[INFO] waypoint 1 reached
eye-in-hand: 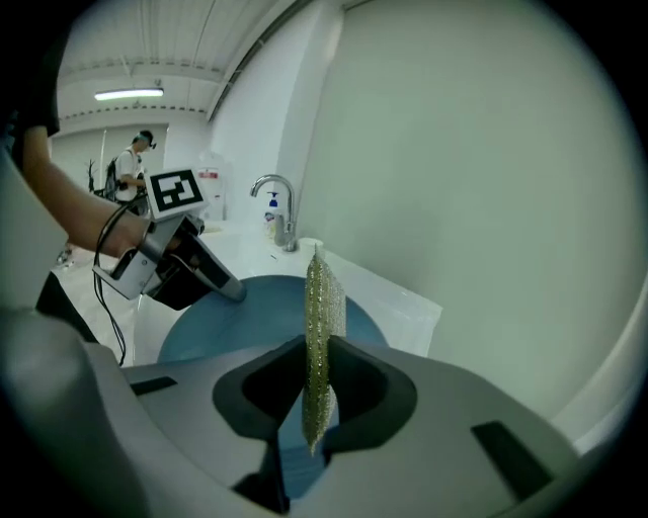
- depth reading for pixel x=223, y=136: 52 inches
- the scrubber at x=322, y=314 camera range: 4 inches
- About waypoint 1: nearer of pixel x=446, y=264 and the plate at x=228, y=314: the plate at x=228, y=314
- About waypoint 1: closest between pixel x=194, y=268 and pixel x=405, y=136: pixel x=194, y=268
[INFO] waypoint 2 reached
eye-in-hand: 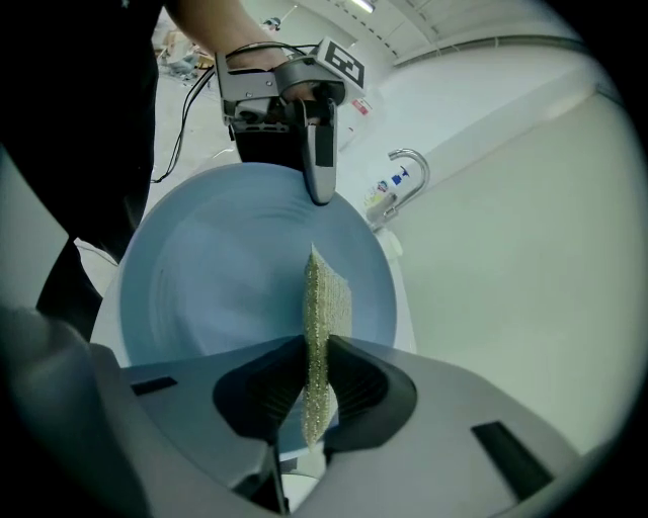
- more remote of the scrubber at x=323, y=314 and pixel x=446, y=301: pixel x=446, y=301
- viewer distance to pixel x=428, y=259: 19 inches
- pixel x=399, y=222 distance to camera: 26 inches
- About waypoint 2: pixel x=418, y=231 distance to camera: 22 inches
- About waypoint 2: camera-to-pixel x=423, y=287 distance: 18 inches
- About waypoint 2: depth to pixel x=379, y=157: 28 inches
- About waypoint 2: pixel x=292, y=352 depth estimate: 3 inches
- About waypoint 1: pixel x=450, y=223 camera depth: 14 inches
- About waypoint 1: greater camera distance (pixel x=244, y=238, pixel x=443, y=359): pixel x=244, y=238
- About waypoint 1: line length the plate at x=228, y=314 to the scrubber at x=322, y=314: 6 inches
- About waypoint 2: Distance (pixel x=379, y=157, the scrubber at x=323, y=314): 36 inches
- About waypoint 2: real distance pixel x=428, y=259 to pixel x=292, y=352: 23 inches
